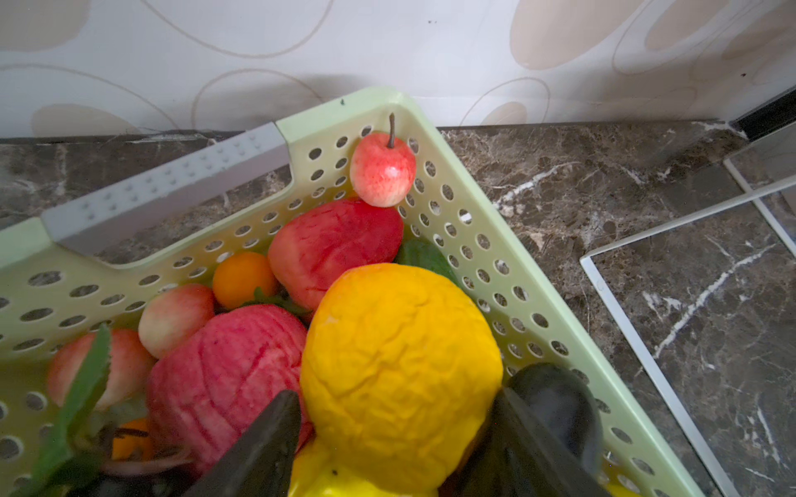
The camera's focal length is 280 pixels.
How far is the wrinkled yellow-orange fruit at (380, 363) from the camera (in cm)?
8.7
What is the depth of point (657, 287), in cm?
25.5
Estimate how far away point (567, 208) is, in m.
0.26
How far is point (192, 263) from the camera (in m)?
0.14
